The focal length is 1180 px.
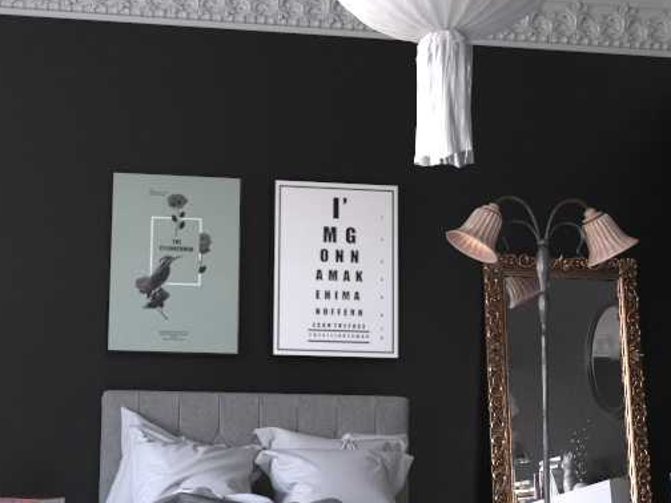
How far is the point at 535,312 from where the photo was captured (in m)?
7.34

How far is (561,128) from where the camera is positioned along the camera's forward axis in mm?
7620

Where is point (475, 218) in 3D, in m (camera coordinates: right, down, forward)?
(0.77, -0.18, 6.62)

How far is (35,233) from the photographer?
6.79 metres

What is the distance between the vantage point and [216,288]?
6926 millimetres

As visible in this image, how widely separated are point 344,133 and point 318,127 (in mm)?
163

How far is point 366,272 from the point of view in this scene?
7145mm

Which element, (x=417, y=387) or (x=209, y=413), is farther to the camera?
(x=417, y=387)

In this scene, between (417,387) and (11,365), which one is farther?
(417,387)

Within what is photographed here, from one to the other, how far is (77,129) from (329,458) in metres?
2.45

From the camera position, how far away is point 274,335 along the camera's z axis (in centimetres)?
696

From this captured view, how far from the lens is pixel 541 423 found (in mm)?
7175

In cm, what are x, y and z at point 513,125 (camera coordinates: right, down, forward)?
(111, -79, 755)

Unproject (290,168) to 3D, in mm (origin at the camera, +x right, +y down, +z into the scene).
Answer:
(-273, -505, 7192)

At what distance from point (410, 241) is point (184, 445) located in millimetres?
1963

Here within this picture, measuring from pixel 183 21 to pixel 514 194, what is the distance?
2310 mm

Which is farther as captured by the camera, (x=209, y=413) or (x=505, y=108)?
(x=505, y=108)

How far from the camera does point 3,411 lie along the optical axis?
6.59 meters

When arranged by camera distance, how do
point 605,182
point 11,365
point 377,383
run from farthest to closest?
point 605,182, point 377,383, point 11,365

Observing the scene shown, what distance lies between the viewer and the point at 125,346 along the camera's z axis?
6.76 meters

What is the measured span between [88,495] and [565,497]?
2.81 metres

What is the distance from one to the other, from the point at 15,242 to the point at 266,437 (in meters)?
1.84

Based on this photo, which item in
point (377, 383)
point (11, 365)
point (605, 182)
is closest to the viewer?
point (11, 365)
